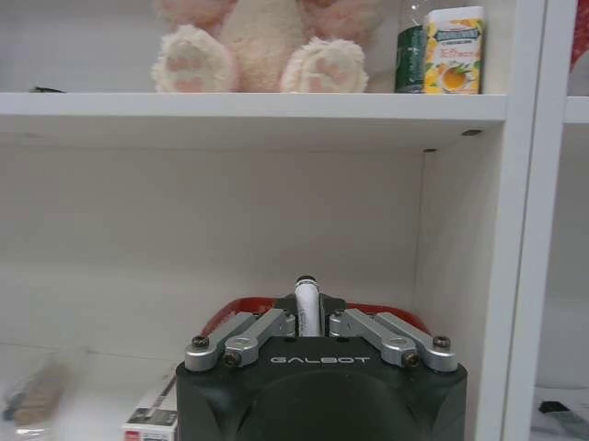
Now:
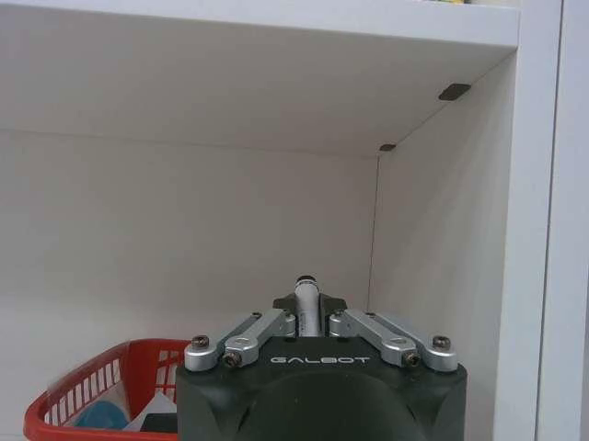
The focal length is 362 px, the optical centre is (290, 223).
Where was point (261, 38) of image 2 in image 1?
[340, 120]
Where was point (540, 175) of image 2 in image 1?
[517, 201]
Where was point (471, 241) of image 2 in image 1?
[478, 237]
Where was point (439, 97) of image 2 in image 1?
[461, 135]
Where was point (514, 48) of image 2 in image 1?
[503, 120]
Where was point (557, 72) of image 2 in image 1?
[531, 134]
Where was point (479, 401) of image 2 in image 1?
[477, 335]
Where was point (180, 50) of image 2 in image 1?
[287, 124]
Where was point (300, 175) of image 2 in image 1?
[359, 171]
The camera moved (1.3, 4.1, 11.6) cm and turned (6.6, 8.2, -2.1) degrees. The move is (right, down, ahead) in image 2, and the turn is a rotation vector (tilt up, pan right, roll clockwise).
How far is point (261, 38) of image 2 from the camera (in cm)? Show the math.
Same point in image 1: (340, 120)
Lens distortion: small
Without the rotation = (340, 120) rotated by (-6.6, -8.2, 2.1) degrees = (290, 166)
Shift in y = 166 - 38 = 128 px
Pixels from centre = 166 - 223 = -57 px
Depth = (focal length · move down - pixels from centre · move ahead) / shift = (362 · 4.1 - (-57) · 11.6) / 128 = (1484.2 - (-661.2)) / 128 = 2145.4 / 128 = 16.8 cm
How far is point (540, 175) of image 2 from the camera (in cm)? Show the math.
Same point in image 1: (517, 201)
Lens distortion: small
Without the rotation = (517, 201) rotated by (-6.6, -8.2, 2.1) degrees = (450, 250)
Shift in x = 450 - 540 = -90 px
Pixels from centre = 450 - 290 = 160 px
Depth = (focal length · move right - pixels from centre · move ahead) / shift = (362 · 1.3 - 160 · 11.6) / (-90) = (470.6 - 1856) / (-90) = -1385.4 / (-90) = 15.4 cm
